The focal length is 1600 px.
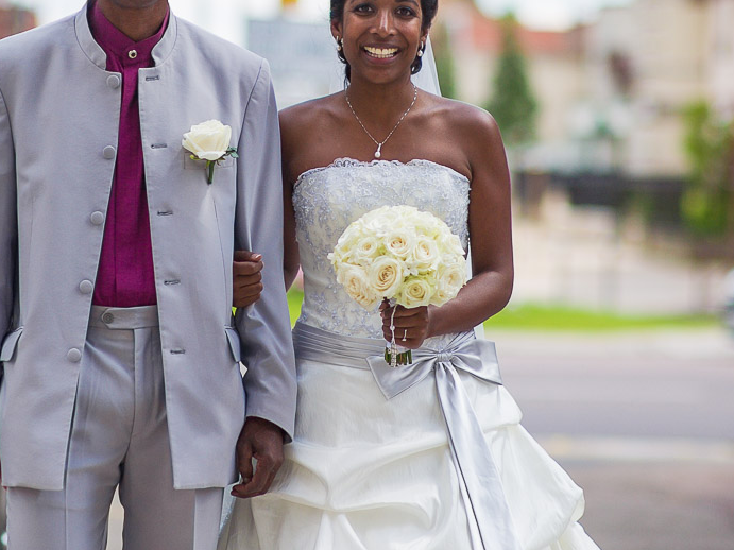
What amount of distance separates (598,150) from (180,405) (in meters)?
55.1

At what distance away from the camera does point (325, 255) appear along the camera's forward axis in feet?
12.5

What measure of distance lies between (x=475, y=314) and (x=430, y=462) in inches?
14.2

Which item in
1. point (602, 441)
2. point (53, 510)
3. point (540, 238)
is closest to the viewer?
point (53, 510)

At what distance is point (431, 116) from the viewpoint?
3862mm

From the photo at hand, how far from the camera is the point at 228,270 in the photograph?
136 inches

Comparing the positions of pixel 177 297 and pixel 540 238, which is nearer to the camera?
pixel 177 297

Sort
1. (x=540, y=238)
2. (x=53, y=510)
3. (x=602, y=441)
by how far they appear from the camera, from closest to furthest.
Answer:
(x=53, y=510) → (x=602, y=441) → (x=540, y=238)

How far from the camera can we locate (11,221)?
3375mm

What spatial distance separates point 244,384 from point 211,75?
69 cm

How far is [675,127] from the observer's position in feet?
157

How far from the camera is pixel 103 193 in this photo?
3.35 meters

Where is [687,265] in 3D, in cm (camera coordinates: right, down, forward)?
(632, -18, 3195)

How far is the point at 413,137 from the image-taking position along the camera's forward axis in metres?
3.83

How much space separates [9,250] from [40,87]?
1.16 feet

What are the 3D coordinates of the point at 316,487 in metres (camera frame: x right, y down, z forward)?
(-0.12, 0.49, 3.64)

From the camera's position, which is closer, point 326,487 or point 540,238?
point 326,487

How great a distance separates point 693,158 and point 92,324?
30.2m

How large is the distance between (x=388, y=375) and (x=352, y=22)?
0.83 metres

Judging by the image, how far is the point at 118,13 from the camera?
3.44m

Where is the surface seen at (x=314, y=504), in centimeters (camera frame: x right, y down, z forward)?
(-12, 52, 362)

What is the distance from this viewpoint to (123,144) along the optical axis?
3425mm

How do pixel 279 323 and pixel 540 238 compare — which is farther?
pixel 540 238
